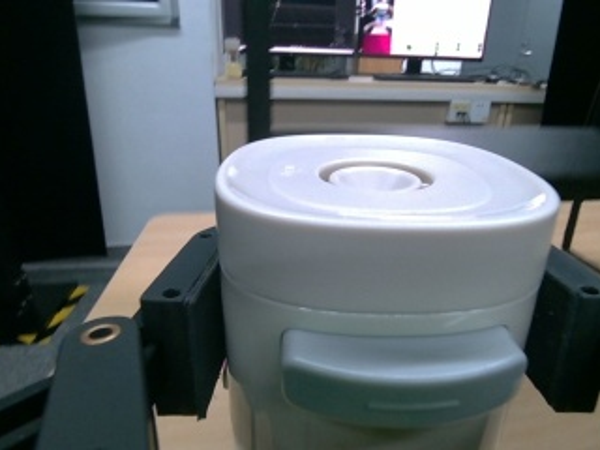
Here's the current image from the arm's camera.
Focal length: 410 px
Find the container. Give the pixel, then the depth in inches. x=385, y=282, 2.4 in
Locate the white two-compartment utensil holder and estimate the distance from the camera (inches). I can't answer that: there isn't a white two-compartment utensil holder in the photo.
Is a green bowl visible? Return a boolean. False
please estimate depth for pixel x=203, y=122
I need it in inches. 64.0 in
